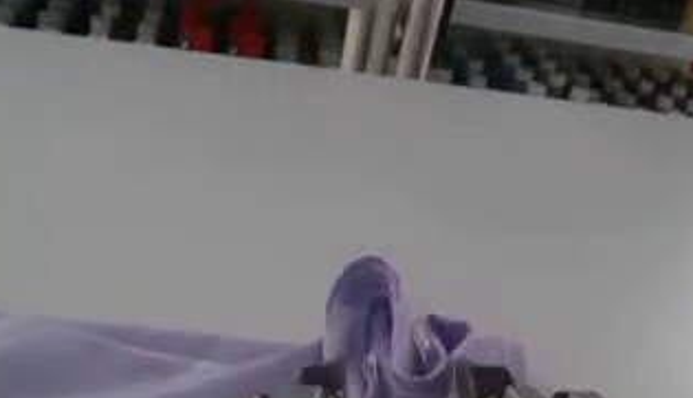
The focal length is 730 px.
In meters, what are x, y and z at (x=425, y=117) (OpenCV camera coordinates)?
(0.062, -0.063, 0.563)

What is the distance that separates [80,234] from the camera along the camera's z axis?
36.7 cm

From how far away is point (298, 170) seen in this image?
460 millimetres

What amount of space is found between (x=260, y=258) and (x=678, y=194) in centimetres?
33.9

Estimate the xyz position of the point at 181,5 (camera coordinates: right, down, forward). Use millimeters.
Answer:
(-272, -319, 1207)

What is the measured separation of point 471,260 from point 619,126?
286 millimetres

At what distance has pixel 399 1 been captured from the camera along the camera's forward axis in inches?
41.09

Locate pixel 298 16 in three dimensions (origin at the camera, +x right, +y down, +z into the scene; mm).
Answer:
(-85, -323, 1294)

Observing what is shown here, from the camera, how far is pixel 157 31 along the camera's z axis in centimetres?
116.1

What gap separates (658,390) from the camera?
1.170 feet

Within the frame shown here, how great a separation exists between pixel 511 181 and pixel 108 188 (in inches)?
10.50

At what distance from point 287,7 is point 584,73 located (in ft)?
1.92

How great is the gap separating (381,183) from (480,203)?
66mm

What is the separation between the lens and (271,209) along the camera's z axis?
16.49 inches

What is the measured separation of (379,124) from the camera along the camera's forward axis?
0.54m

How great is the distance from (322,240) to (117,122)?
163 mm

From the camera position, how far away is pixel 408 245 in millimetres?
417

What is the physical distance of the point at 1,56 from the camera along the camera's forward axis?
0.51 metres

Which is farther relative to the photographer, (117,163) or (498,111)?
(498,111)
